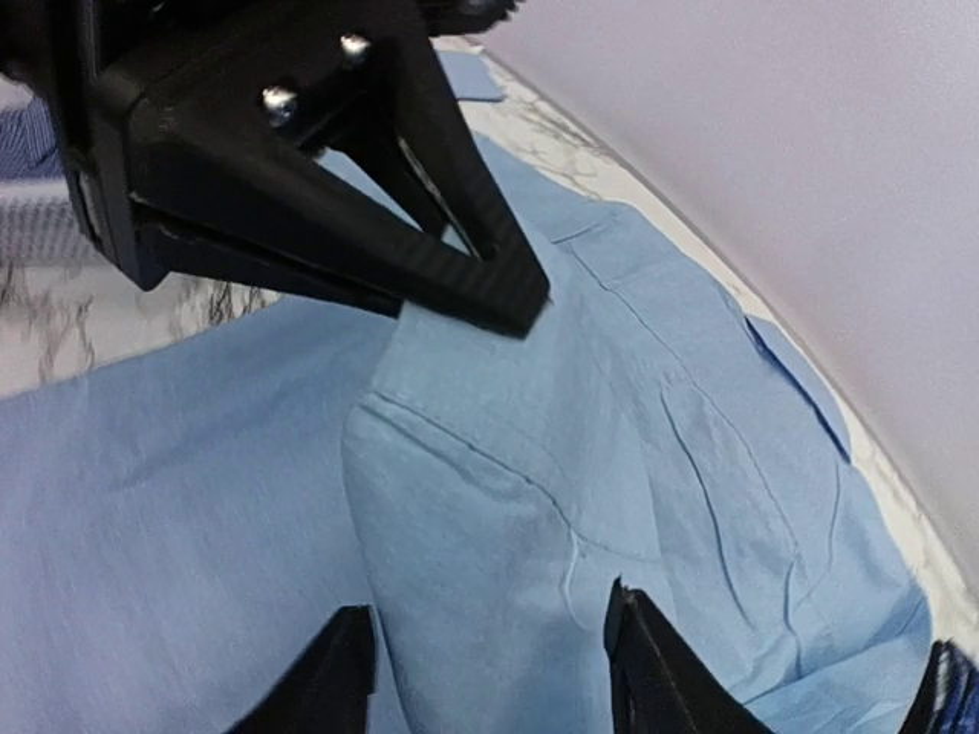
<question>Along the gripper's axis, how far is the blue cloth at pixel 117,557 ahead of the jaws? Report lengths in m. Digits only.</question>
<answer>0.091</answer>
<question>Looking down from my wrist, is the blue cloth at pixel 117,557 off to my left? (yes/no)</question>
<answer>Yes</answer>
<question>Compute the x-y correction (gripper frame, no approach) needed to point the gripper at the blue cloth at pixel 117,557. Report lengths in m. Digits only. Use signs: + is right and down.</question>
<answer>[-0.189, 0.100]</answer>
